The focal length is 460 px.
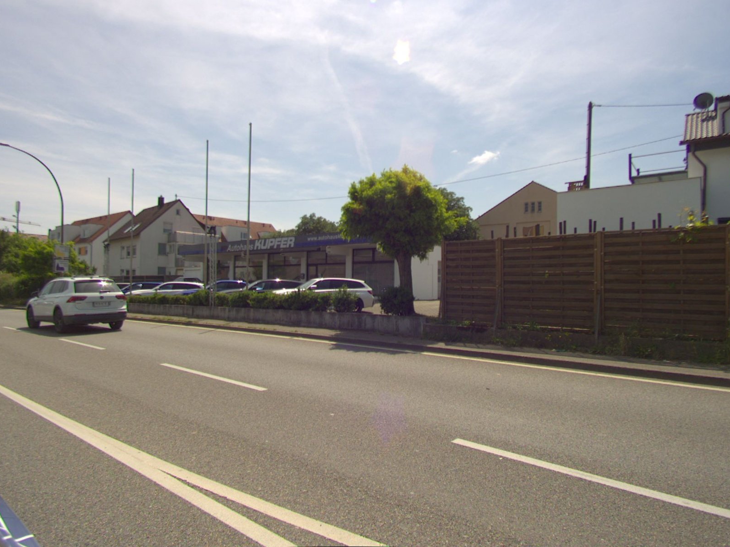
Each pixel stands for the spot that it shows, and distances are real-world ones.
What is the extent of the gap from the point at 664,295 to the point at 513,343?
2.62m

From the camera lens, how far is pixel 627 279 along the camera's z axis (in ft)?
26.9

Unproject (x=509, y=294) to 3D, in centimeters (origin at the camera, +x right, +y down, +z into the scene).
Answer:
(297, 42, 952)

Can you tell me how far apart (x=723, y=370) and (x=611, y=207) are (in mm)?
13706

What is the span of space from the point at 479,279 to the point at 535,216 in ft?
159

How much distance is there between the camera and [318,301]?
13603 millimetres

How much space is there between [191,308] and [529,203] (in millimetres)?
46620

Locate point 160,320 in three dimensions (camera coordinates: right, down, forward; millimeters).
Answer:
(-7690, 1721, 16801)

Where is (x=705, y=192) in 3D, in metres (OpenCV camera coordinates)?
(13.71, -3.20, 18.89)

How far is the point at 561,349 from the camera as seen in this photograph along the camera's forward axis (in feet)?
28.0

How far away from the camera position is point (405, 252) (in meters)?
12.3

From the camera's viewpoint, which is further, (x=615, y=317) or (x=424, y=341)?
(x=424, y=341)

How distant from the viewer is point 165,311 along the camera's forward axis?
19328mm

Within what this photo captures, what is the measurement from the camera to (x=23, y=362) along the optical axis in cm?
846

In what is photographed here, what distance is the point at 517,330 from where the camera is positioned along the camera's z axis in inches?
360

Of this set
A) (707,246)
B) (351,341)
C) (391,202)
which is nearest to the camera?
(707,246)

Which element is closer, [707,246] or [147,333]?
[707,246]

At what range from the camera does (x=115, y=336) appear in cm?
1278

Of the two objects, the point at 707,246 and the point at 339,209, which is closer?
the point at 707,246

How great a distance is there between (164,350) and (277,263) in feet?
78.6

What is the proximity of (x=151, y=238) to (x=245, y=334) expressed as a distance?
4661 centimetres

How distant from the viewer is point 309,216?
64.5m

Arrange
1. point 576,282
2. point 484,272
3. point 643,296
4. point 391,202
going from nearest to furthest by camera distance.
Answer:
point 643,296, point 576,282, point 484,272, point 391,202
